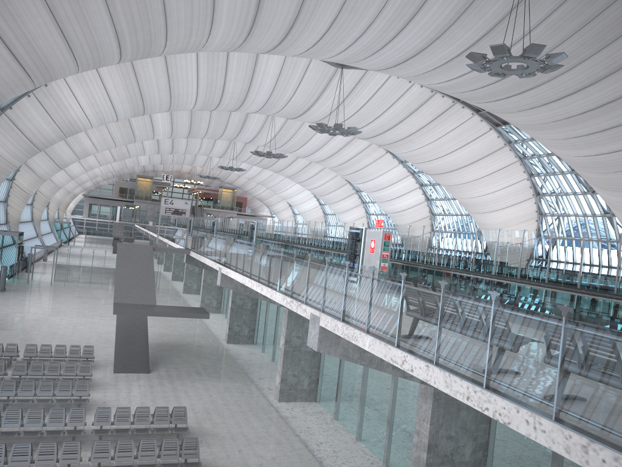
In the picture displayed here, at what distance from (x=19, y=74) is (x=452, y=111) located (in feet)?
109

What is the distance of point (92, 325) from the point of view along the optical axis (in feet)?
100

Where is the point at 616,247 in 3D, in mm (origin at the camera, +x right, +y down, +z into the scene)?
(6561, 307, 11579)

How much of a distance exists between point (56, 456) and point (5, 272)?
101ft

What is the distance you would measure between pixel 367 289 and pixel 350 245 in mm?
9025

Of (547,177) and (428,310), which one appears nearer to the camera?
(428,310)

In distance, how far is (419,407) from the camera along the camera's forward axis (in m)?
11.8

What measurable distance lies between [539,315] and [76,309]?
34640 millimetres

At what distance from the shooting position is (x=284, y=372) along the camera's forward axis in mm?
20797

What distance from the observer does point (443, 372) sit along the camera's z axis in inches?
258

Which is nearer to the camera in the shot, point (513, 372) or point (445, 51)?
point (513, 372)

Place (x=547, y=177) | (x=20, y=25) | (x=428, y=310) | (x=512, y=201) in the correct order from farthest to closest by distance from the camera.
(x=512, y=201) → (x=547, y=177) → (x=20, y=25) → (x=428, y=310)

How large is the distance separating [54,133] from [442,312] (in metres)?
39.9

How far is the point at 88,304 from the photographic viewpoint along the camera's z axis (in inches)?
1474

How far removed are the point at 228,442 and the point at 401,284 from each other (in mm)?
10763

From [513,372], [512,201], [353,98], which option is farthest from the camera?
[512,201]

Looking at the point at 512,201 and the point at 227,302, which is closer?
the point at 227,302

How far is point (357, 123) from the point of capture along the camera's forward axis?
158 ft

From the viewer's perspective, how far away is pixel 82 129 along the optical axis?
138ft

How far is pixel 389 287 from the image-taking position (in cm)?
798

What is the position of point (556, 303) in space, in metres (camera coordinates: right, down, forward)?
(5.02, 1.43, 11.00)

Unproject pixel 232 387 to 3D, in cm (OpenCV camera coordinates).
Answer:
(-317, 619, 2174)

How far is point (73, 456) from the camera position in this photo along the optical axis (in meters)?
13.3
